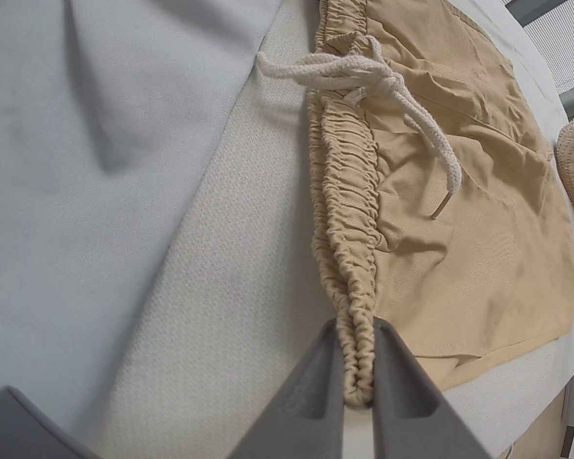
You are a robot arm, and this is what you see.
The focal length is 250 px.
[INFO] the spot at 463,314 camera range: 14.1 centimetres.
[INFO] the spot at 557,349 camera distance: 21.6 centimetres.
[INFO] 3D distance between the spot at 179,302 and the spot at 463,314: 16.6 centimetres.
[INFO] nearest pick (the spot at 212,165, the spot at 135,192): The spot at 135,192.
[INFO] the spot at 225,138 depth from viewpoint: 11.8 centimetres.
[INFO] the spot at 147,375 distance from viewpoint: 9.2 centimetres.
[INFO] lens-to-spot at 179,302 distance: 10.1 centimetres.
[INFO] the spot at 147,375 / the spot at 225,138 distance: 10.7 centimetres.
